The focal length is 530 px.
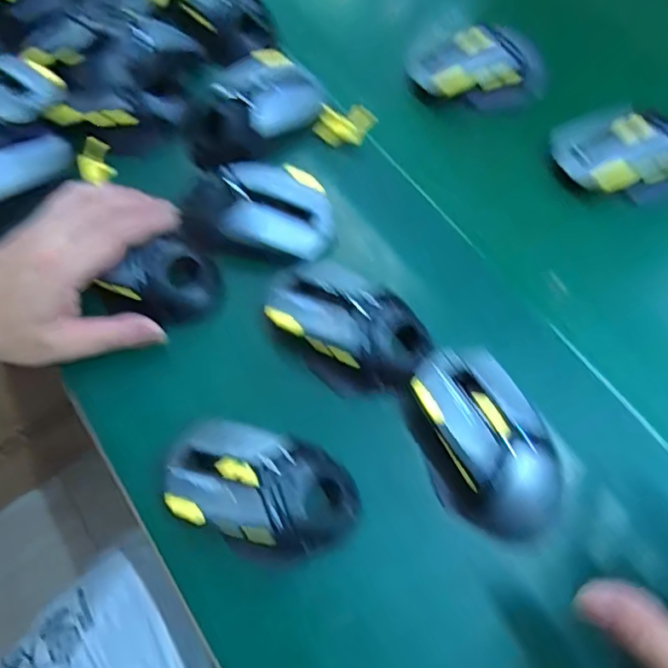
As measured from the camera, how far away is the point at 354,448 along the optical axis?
0.358 metres

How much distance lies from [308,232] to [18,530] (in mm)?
965

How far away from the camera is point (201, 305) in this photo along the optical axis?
1.246 feet

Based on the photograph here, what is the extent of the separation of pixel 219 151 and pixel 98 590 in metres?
0.367

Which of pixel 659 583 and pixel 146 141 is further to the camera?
pixel 146 141

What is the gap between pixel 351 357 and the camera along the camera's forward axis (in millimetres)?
339

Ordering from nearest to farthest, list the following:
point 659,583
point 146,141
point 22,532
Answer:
point 659,583, point 146,141, point 22,532

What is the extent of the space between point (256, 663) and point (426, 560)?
0.377 ft

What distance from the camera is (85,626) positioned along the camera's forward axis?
0.411 m

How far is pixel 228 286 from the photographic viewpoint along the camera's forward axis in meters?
0.382

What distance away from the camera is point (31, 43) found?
0.454 m

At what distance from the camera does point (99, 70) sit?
16.45 inches

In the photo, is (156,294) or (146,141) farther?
(146,141)

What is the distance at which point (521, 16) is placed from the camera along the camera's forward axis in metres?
1.047

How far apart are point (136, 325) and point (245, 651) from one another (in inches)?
8.55

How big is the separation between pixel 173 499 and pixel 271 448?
0.065 metres

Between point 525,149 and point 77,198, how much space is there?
37.3 cm

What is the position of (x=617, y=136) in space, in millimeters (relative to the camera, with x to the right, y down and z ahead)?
(219, -152, 409)

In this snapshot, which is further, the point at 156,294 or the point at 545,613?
the point at 156,294

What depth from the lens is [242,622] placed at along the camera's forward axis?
0.313 metres

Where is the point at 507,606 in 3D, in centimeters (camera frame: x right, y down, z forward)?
(10.1, 15.8, 30.8)

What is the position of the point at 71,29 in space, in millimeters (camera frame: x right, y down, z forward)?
(-224, -261, 453)

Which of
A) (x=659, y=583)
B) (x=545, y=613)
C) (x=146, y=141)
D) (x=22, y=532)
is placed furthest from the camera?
(x=22, y=532)
